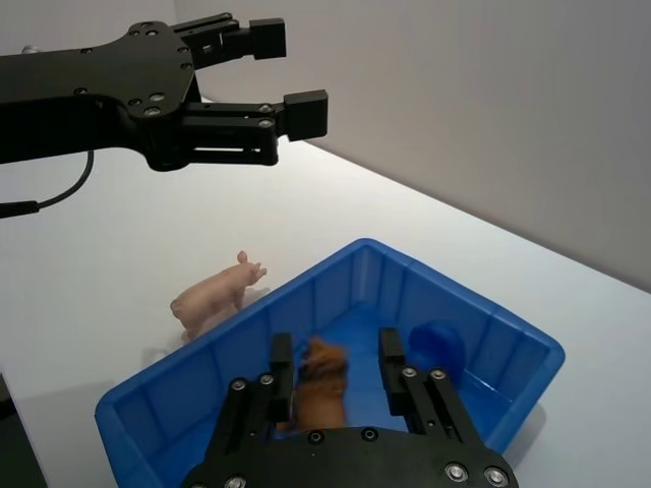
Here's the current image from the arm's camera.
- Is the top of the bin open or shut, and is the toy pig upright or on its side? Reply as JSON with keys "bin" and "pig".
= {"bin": "open", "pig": "upright"}
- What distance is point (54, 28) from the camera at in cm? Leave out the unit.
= 71.2
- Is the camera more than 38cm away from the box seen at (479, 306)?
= No.
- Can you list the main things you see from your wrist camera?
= toy pig, blue bin, brown toy animal, round blue object, robot grippers
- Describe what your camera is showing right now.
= A black gripper is over an open blue bin holding a blurry brown toy and a round blue object, with a toy pig on the white table beside it and another black robot gripper at the upper left.
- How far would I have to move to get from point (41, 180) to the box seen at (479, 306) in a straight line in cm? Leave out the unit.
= 62.8
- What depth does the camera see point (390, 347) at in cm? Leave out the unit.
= 15.7
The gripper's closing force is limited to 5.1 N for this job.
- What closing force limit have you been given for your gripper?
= 5.1 N
